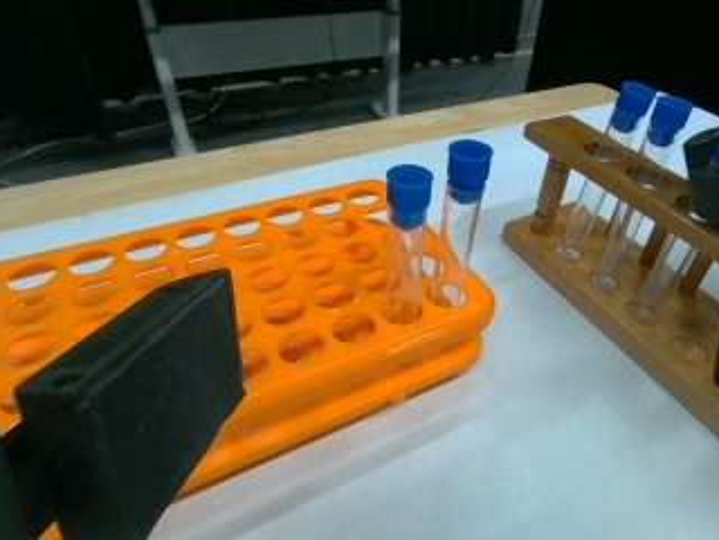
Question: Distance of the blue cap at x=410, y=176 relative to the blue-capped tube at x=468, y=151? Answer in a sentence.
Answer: The 3D distance between the blue-capped tube at x=468, y=151 and the blue cap at x=410, y=176 comes to 25 millimeters.

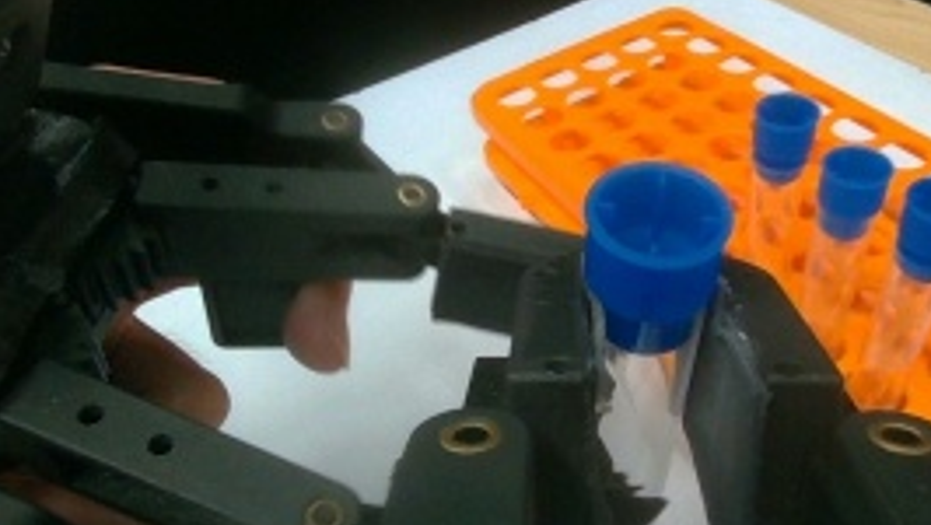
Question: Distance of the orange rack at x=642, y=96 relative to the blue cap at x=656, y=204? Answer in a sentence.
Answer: The 3D distance between the blue cap at x=656, y=204 and the orange rack at x=642, y=96 comes to 267 millimeters.

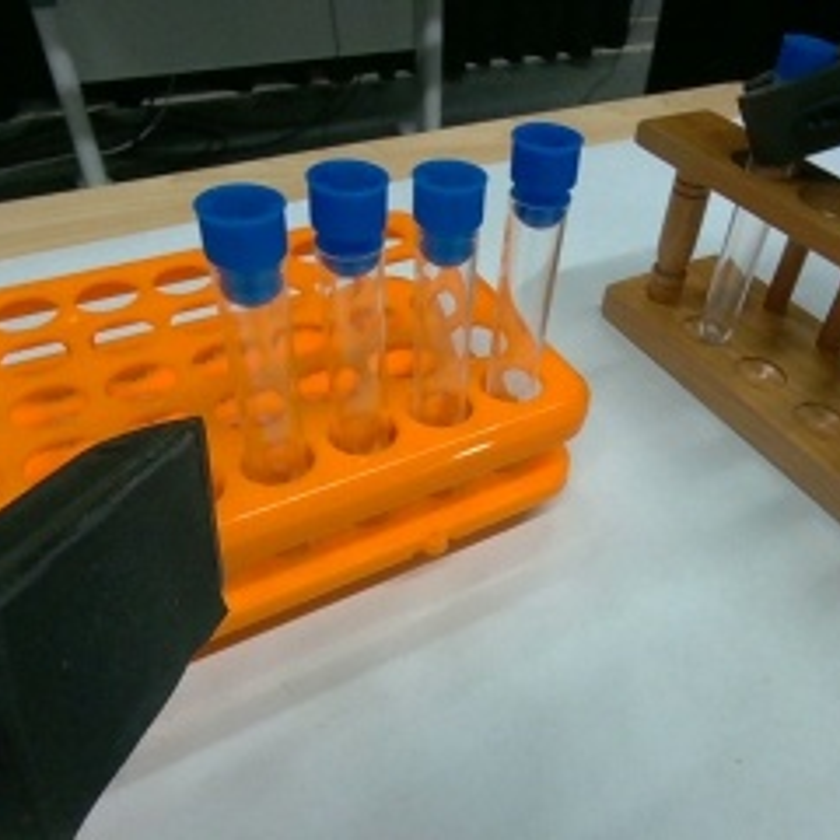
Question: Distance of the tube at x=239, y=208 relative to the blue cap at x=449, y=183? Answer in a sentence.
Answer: The 3D distance between the blue cap at x=449, y=183 and the tube at x=239, y=208 comes to 44 millimeters.

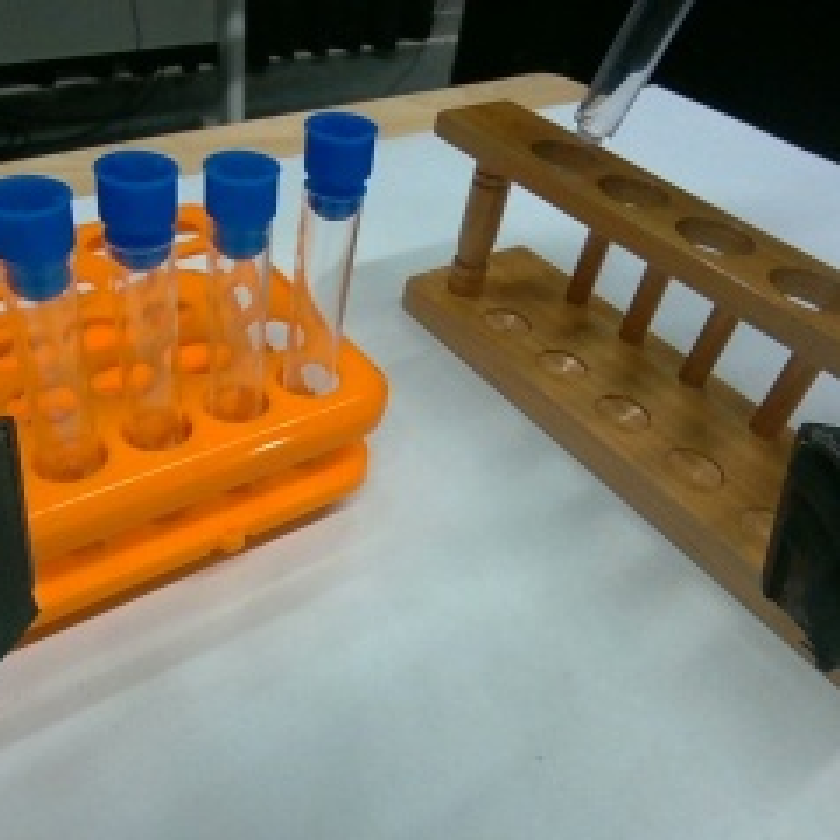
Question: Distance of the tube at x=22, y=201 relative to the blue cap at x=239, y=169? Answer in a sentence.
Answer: The 3D distance between the blue cap at x=239, y=169 and the tube at x=22, y=201 comes to 44 millimeters.

